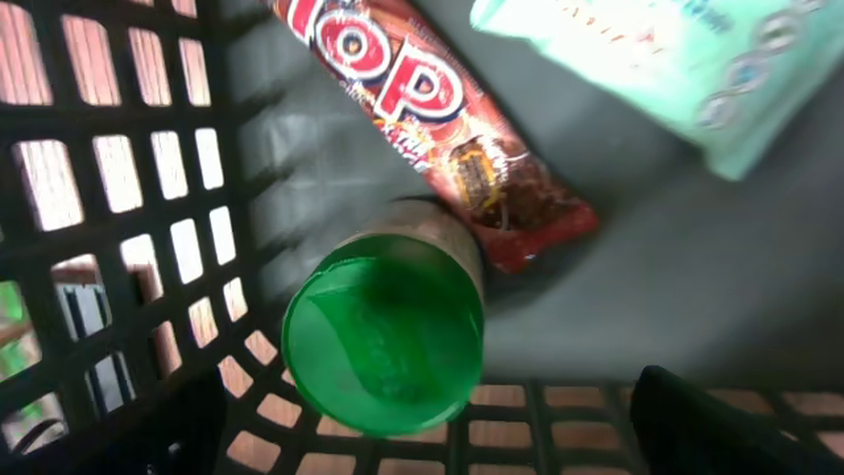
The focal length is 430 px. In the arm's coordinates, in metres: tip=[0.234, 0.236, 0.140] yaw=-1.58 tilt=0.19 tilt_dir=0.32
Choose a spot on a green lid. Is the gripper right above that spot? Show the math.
Green lid: pixel (384, 334)
Where the gripper would land: (429, 313)
Offset right in the picture: about -0.014 m
Offset up in the picture: about -0.007 m
Picture right, in the arm's axes = (cos(yaw), sin(yaw)) = (cos(-1.58), sin(-1.58)) = (-0.009, -1.000)
Picture up, in the arm's axes = (-sin(yaw), cos(yaw)) = (1.000, -0.009)
Move = offset right * picture right + offset up * picture up = -0.014 * (-0.009, -1.000) + (-0.007) * (1.000, -0.009) = (-0.007, 0.014) m
Target = tip + move = (0.234, 0.236) + (-0.007, 0.014) = (0.227, 0.250) m
Length of the move = sqrt((-0.007)^2 + 0.014^2) = 0.016 m
Lined up (within 0.02 m)? 0.016 < 0.02, so yes
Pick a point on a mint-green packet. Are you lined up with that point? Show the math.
Mint-green packet: pixel (660, 60)
Where the gripper would land: (429, 313)
Offset right in the picture: about 0.084 m
Offset up in the picture: about 0.081 m
Picture right, in the arm's axes = (cos(yaw), sin(yaw)) = (cos(-1.58), sin(-1.58)) = (-0.009, -1.000)
Picture up, in the arm's axes = (-sin(yaw), cos(yaw)) = (1.000, -0.009)
Move = offset right * picture right + offset up * picture up = 0.084 * (-0.009, -1.000) + 0.081 * (1.000, -0.009) = (0.080, -0.085) m
Target = tip + move = (0.234, 0.236) + (0.080, -0.085) = (0.314, 0.151) m
Length of the move = sqrt(0.080^2 + (-0.085)^2) = 0.117 m
Lined up (within 0.02 m)? 0.117 >= 0.02, so no
